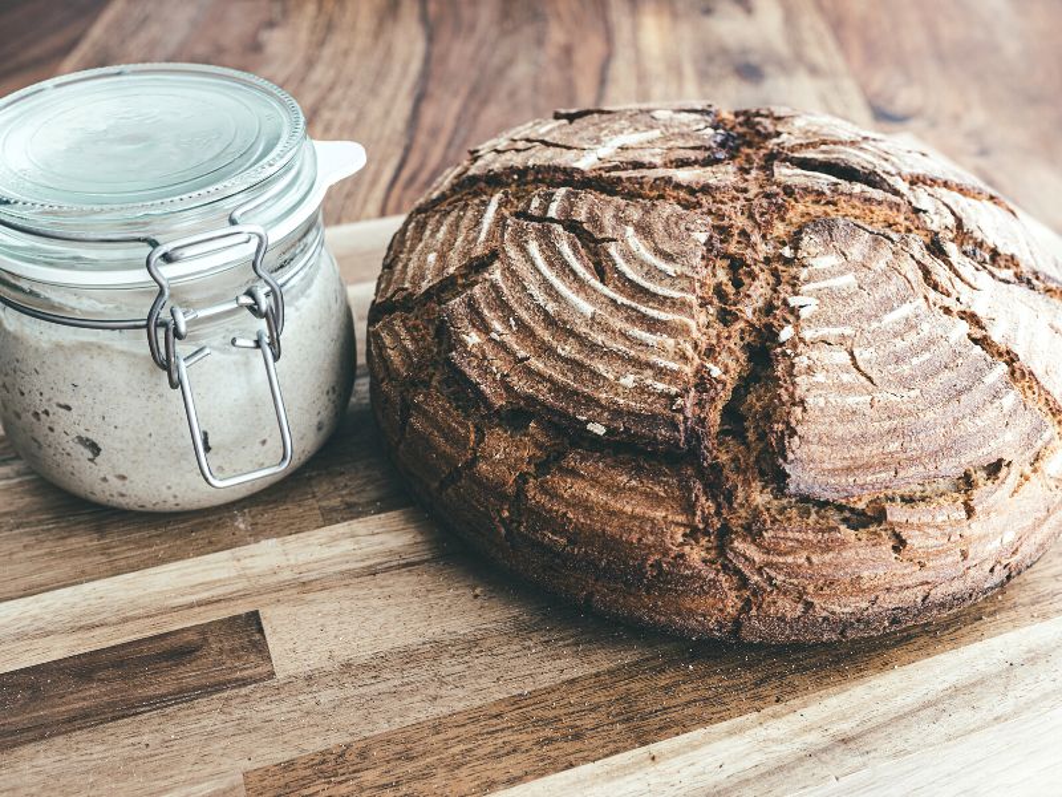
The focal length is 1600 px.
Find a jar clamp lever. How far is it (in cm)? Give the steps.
Pixel: (179, 331)
Edges: (203, 233), (240, 482)
Span in the image = √((240 − 203)² + (482 − 233)²) = 252 px
Actual span ≈ 6.8 cm
Distance = focal length × actual span / span in the image = 1600 × 6.8 / 252 = 43.2 cm
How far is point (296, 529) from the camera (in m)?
0.491
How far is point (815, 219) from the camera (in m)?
0.469
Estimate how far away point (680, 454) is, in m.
0.436
